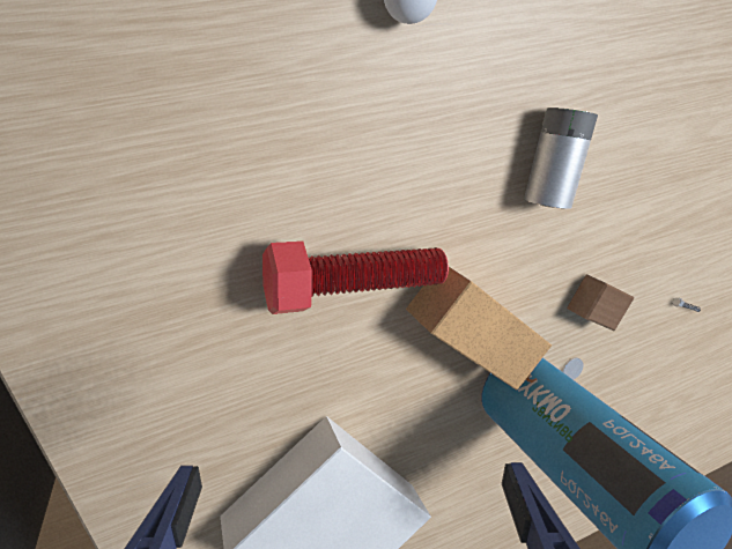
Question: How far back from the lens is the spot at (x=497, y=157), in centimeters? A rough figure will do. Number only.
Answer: 27

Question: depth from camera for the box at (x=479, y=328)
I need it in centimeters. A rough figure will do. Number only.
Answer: 26

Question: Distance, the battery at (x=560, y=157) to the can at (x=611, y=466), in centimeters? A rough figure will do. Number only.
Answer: 15

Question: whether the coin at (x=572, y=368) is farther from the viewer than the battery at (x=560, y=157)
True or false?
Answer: True.

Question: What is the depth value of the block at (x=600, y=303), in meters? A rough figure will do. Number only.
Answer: 0.31

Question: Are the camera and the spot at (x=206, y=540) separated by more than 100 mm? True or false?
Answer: True.

